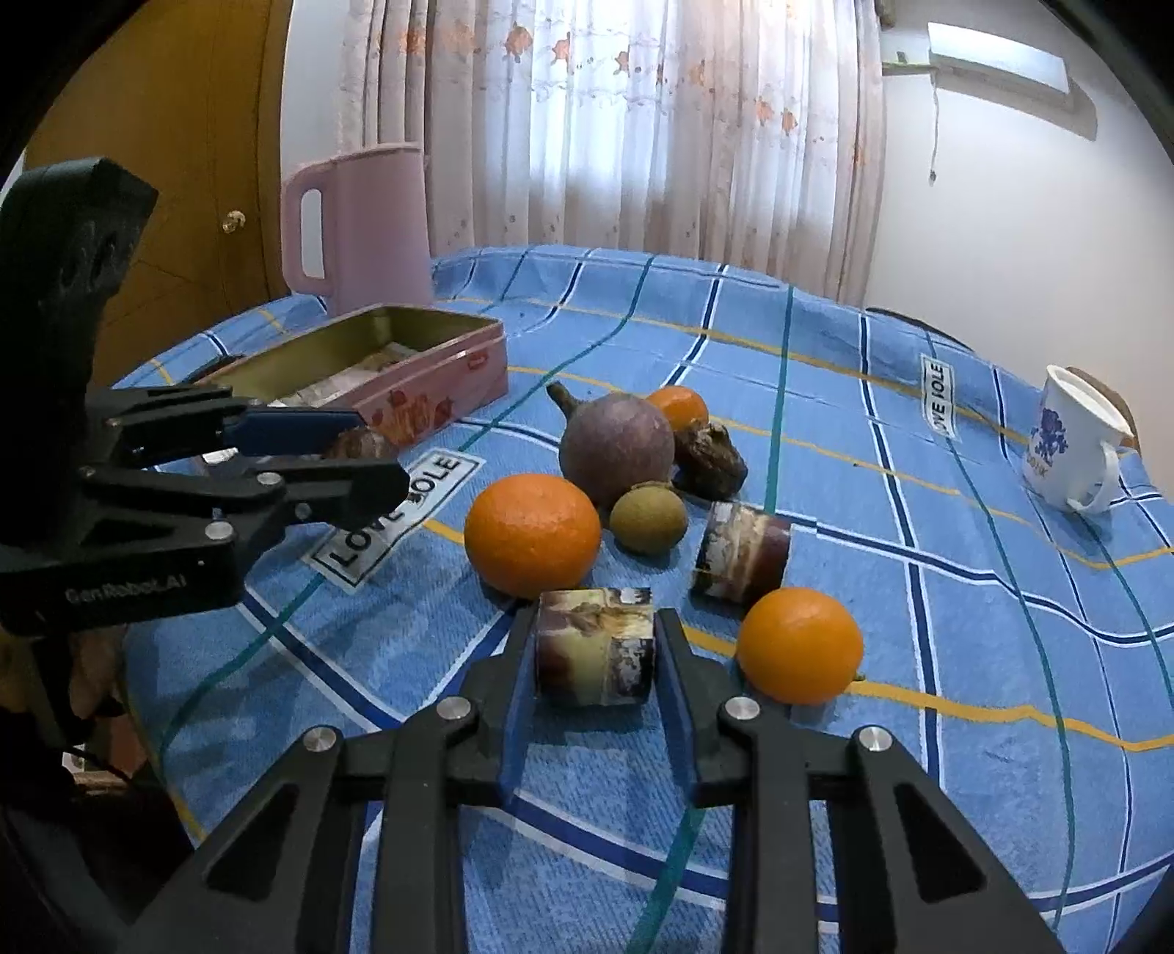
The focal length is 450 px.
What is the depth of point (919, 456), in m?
0.252
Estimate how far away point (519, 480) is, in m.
0.153
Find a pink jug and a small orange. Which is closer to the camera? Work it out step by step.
Pink jug: at (376, 260), depth ≈ 41.3 cm
Small orange: at (532, 528), depth ≈ 13.9 cm
Compare the depths: 13.9 < 41.3
Answer: small orange
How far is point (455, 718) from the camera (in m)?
0.074
